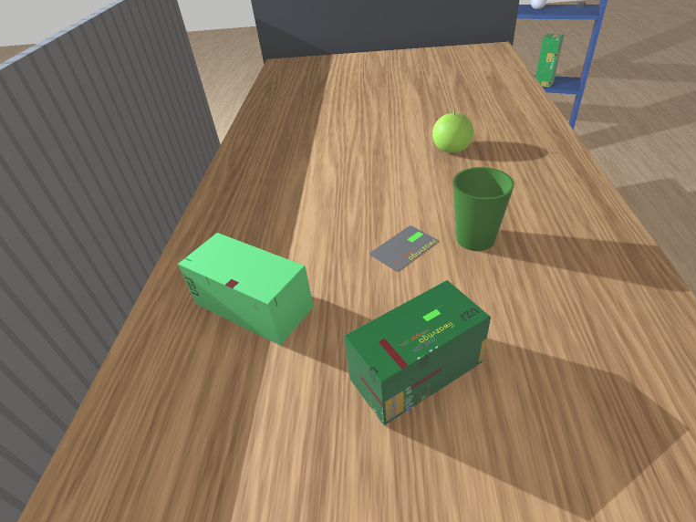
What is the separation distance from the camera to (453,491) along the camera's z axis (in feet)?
1.254

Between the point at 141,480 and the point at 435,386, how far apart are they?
288 millimetres

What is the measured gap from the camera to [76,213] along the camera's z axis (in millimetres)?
797

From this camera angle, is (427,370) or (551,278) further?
(551,278)

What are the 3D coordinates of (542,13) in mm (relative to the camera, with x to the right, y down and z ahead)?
(833, -1061, 1905)

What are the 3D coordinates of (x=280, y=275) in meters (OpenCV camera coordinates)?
(-0.075, 0.016, 0.497)

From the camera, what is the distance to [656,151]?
7.220ft

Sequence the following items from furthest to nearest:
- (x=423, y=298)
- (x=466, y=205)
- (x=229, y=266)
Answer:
(x=466, y=205) → (x=229, y=266) → (x=423, y=298)

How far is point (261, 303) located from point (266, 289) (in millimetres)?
17

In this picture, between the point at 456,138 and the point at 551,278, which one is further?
the point at 456,138

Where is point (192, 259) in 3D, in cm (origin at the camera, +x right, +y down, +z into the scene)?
(-18.4, -0.2, 53.1)

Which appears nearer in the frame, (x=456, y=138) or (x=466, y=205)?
(x=466, y=205)

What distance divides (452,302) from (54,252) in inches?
26.14

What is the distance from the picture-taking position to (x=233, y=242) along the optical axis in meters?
0.549

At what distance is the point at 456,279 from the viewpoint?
568 millimetres

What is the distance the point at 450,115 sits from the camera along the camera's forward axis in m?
0.771

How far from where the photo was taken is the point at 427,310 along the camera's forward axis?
43.6 centimetres

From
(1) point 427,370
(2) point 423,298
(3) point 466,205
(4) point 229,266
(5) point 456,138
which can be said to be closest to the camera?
(1) point 427,370

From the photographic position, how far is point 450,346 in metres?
0.413

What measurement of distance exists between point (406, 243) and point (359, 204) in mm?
121

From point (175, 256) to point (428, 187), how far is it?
40.5cm

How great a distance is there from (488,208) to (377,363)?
0.260 meters

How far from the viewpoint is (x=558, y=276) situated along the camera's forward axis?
0.556 meters
